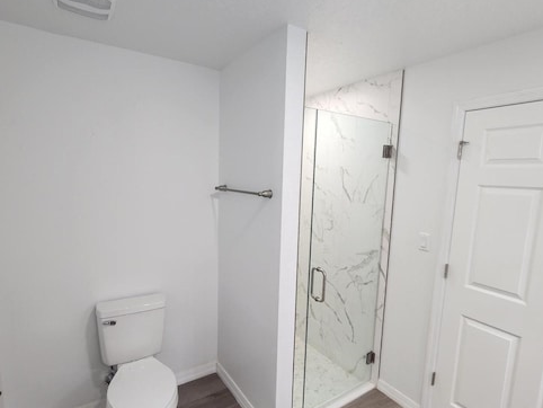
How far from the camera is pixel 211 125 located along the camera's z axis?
7.19 ft

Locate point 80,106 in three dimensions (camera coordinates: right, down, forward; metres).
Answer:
(-1.09, -0.55, 1.76)

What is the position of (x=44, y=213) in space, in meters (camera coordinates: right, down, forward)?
(-1.28, 0.06, 1.69)

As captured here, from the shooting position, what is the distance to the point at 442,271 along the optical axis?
5.95 ft

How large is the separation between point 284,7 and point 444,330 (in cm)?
197

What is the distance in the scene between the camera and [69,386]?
5.95 feet

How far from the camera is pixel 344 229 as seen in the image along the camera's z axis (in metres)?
2.13

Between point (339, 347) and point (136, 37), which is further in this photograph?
point (339, 347)

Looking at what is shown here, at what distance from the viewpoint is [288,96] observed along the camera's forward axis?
5.10 feet

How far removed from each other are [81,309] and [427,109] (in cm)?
246

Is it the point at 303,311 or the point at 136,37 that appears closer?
the point at 136,37

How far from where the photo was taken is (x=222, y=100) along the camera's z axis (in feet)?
7.12

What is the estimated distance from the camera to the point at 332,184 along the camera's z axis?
2.07m

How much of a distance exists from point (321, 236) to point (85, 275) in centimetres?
149

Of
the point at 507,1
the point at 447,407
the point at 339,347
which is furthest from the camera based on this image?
the point at 339,347

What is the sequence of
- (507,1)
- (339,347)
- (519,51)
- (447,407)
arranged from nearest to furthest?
(507,1)
(519,51)
(447,407)
(339,347)

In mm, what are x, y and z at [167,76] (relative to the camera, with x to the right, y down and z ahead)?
(-675, -823, 2001)

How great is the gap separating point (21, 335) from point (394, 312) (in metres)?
2.33

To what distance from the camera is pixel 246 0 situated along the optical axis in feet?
4.38

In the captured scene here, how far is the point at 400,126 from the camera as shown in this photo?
6.78 feet

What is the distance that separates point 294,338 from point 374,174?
122 cm

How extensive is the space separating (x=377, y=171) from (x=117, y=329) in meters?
1.97

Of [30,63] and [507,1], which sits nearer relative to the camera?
[507,1]
